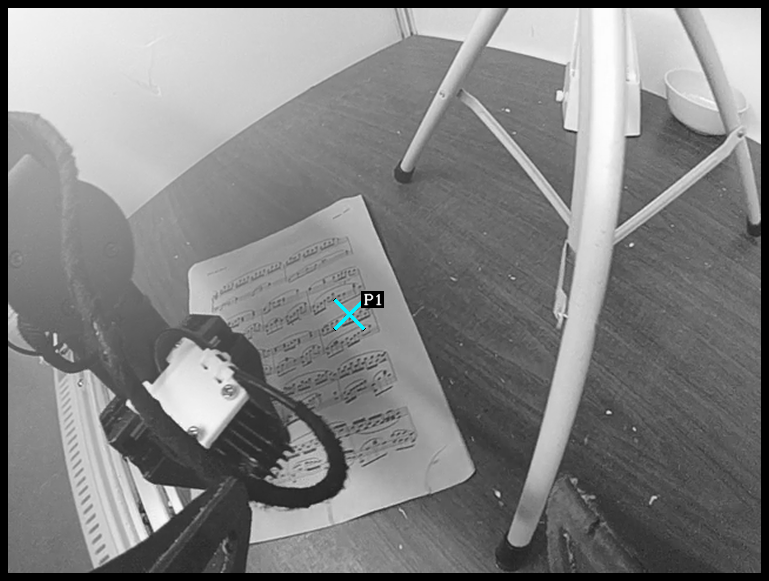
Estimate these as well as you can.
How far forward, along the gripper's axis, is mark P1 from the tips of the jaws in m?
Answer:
0.228
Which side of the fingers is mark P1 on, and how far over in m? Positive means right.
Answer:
-0.036
